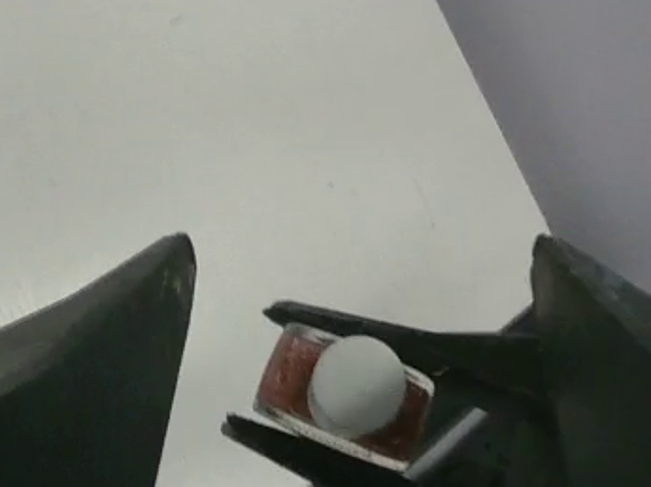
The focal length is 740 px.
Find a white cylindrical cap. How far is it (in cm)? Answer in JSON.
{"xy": [359, 382], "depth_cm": 15.2}
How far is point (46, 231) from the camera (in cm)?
45.8
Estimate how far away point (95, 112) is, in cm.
49.9
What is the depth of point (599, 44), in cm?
68.6
